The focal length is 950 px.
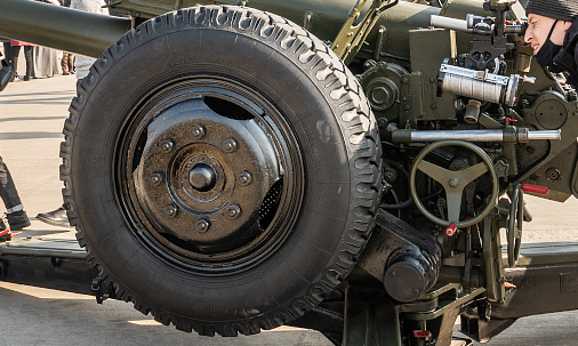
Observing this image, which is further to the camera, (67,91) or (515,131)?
(67,91)

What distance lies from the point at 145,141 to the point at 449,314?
1423 millimetres

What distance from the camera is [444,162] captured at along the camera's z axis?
10.7ft

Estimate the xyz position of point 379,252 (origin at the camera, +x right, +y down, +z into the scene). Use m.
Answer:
(0.30, 0.26, 3.18)

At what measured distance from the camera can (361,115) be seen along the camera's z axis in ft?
9.51

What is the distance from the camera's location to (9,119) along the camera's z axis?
1329 centimetres

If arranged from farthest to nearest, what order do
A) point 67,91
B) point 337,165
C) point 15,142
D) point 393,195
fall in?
1. point 67,91
2. point 15,142
3. point 393,195
4. point 337,165

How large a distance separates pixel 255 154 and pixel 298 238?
0.95 feet

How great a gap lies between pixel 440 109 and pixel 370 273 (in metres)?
0.62

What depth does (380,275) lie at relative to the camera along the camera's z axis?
318 cm

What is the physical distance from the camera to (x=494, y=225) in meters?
3.40

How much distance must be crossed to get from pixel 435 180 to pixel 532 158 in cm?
37

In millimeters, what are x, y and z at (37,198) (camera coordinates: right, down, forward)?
(-2107, 206, 7985)

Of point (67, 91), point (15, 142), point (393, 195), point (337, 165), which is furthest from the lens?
point (67, 91)

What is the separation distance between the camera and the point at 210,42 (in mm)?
2933

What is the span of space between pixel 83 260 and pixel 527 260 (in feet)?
6.80

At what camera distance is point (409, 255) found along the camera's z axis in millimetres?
3124

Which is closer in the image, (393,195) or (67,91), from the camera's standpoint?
(393,195)

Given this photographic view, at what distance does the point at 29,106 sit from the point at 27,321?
1036cm

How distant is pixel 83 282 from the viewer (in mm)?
4693

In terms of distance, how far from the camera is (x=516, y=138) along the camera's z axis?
3.20 meters

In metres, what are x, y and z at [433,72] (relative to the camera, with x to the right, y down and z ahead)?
(0.51, -0.36, 3.37)
